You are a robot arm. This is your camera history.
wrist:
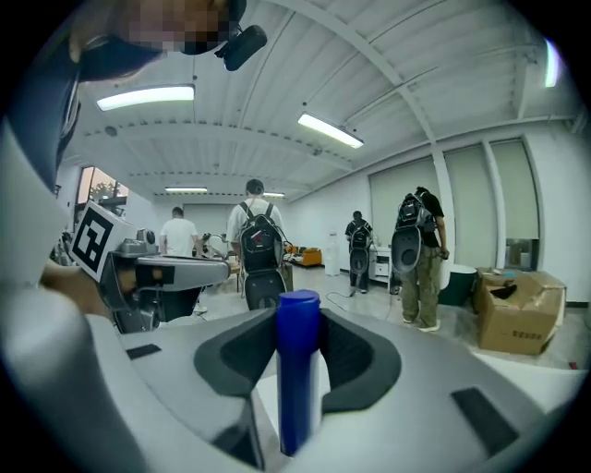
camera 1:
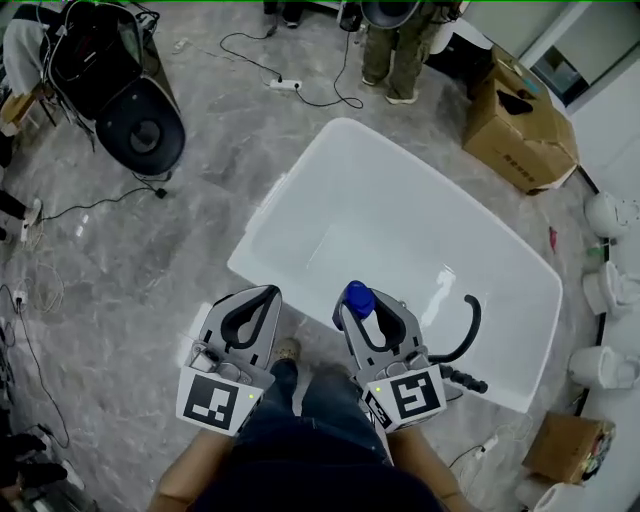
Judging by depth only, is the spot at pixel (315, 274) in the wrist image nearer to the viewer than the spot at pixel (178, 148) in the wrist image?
Nope
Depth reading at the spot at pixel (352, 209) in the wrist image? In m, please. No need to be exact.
3.8m
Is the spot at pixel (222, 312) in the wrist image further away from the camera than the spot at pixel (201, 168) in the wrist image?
Nope
